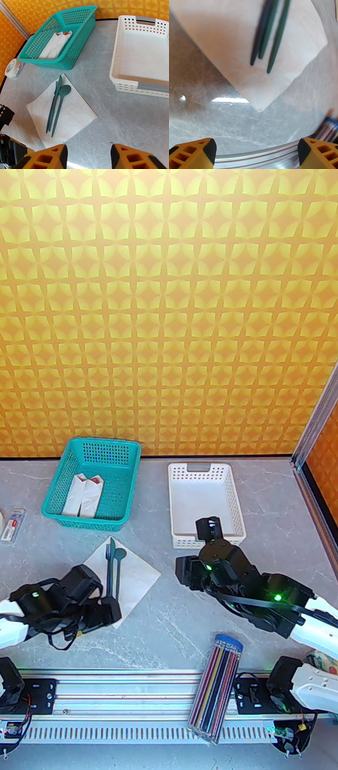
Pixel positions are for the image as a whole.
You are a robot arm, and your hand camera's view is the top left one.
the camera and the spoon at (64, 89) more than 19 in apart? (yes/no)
No
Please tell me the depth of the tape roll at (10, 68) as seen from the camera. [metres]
0.568 m
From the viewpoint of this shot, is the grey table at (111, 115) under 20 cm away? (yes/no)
No
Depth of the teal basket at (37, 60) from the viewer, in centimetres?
32.4 cm
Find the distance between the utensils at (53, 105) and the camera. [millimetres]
343 mm
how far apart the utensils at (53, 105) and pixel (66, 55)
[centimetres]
16.4 cm
